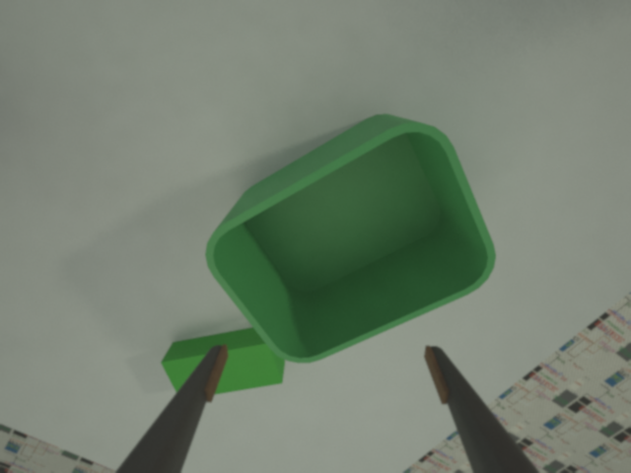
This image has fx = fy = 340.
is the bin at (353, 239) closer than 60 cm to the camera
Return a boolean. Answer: True
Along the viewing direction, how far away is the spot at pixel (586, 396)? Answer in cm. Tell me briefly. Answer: The spot at pixel (586, 396) sits 151 cm from the camera.
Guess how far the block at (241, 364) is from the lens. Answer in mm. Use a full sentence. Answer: The block at (241, 364) has a depth from the camera of 296 mm.
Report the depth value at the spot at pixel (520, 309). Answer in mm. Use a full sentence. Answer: The range from the camera to the spot at pixel (520, 309) is 304 mm.
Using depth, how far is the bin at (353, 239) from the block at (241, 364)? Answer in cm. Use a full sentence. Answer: Measured point to point, the bin at (353, 239) and the block at (241, 364) are 15 cm apart.
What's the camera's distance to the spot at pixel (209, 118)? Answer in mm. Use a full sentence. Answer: The z-distance from the camera to the spot at pixel (209, 118) is 243 mm.
